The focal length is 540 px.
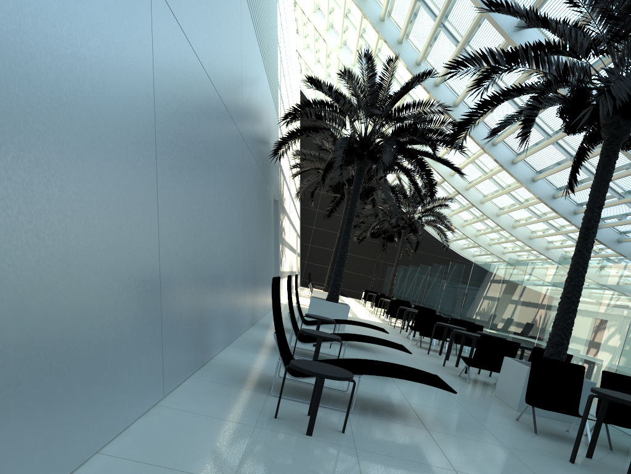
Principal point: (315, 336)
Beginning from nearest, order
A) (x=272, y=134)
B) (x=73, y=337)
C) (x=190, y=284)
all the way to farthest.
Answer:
(x=73, y=337), (x=190, y=284), (x=272, y=134)

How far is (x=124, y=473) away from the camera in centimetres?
294

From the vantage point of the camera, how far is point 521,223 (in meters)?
24.3

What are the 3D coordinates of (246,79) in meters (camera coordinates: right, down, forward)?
(-1.22, -4.57, 9.53)

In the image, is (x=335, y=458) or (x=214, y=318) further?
(x=214, y=318)

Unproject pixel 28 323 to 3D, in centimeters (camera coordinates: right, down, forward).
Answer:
(-127, -6, 237)

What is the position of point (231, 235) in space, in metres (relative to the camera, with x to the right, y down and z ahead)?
(-1.24, -1.49, 7.90)

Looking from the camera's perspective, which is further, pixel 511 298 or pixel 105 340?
pixel 511 298

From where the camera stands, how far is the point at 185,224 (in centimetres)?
518

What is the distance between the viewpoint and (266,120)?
43.1ft

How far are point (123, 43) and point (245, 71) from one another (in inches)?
254

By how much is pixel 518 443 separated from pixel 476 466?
56.5 inches

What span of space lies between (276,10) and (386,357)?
12221 mm

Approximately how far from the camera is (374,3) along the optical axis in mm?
18390

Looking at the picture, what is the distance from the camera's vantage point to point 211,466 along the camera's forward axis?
3302 mm

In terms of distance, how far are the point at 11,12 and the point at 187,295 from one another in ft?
10.4

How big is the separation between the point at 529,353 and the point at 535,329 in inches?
20.7

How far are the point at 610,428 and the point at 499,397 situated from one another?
5.12 feet

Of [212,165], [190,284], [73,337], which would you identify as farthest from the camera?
[212,165]

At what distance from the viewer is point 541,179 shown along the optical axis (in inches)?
750

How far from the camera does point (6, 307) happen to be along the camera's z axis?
221cm

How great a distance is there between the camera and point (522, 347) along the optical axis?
10.5m

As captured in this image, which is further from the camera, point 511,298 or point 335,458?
point 511,298
